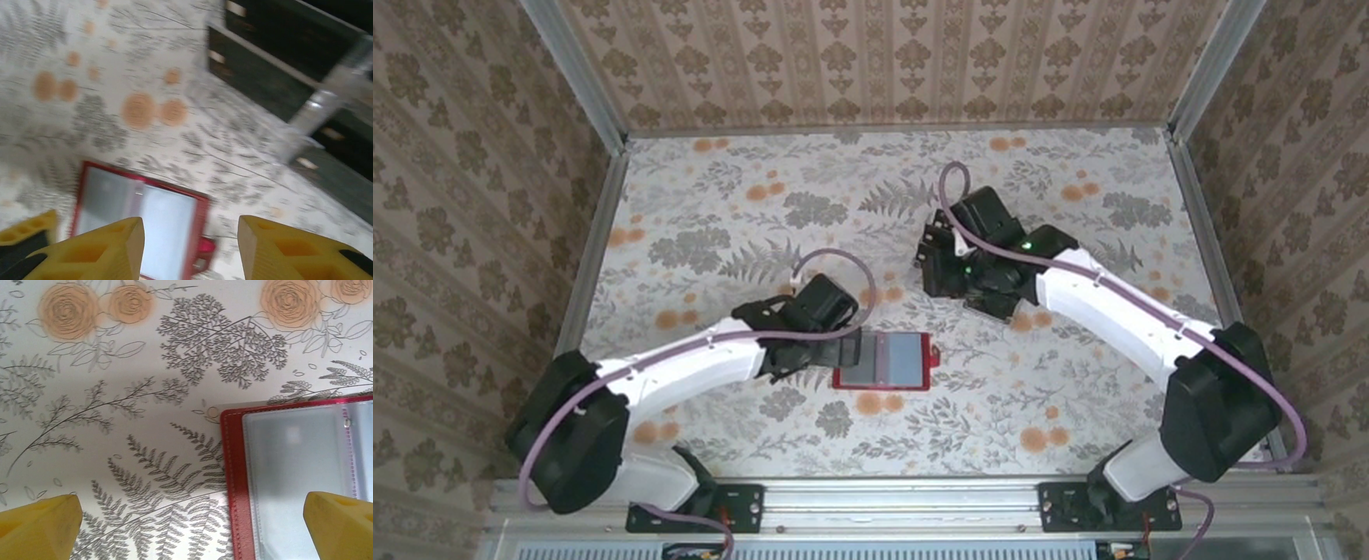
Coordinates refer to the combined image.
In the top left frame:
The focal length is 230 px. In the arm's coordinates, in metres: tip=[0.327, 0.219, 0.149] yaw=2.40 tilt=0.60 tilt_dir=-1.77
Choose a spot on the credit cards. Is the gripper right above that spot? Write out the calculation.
Credit cards: at (265, 75)
Where the gripper would land: (235, 184)
Gap right in the image ≈ 0.030 m
Gap up in the image ≈ 0.084 m
Image right, in the arm's axes = (cos(yaw), sin(yaw)) = (cos(2.40), sin(2.40)) = (-0.737, 0.675)
Image up, in the arm's axes = (-sin(yaw), cos(yaw)) = (-0.675, -0.737)
Move = gap right × image right + gap up × image up = 0.030 × (-0.737, 0.675) + 0.084 × (-0.675, -0.737) = (-0.079, -0.042) m
New position = tip + move = (0.327, 0.219) + (-0.079, -0.042) = (0.248, 0.177) m
Distance to move = √((-0.079)² + (-0.042)²) = 0.089 m
Lined up (within 0.02 m)? 0.089 ≥ 0.02, so no
